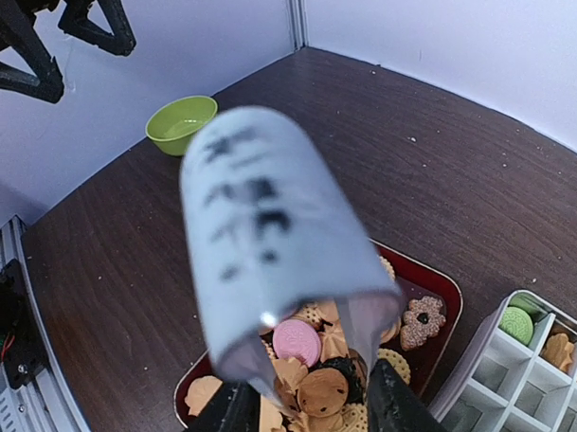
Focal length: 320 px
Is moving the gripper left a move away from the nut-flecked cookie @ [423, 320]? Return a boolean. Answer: True
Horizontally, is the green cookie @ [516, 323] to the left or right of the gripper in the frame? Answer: Right
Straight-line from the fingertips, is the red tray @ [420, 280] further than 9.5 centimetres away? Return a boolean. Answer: True
